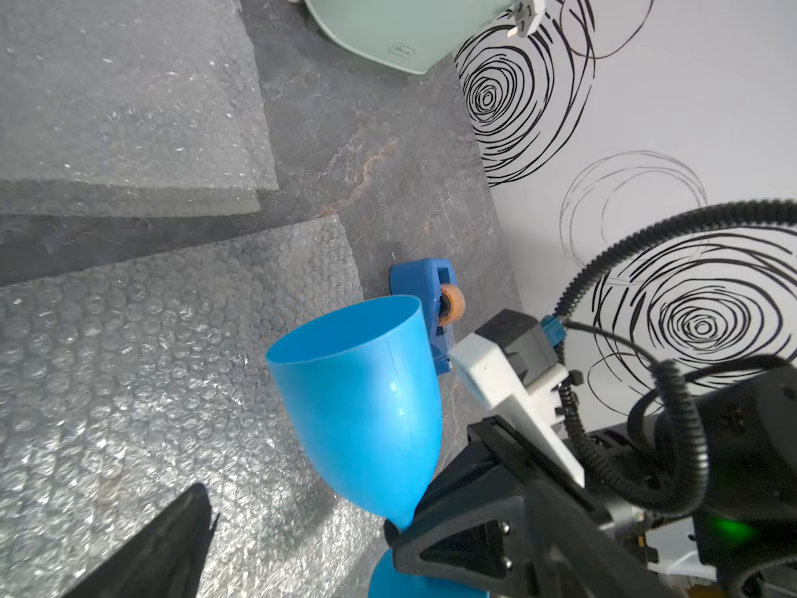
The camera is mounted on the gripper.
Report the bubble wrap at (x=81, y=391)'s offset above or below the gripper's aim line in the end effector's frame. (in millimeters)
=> Down 25 mm.
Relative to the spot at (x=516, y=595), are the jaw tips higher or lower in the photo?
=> Higher.
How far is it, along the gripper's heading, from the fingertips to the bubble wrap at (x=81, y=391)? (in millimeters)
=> ~69 mm.
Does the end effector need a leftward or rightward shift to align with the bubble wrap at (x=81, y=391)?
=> Left.
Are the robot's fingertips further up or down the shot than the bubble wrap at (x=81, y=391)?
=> Down.
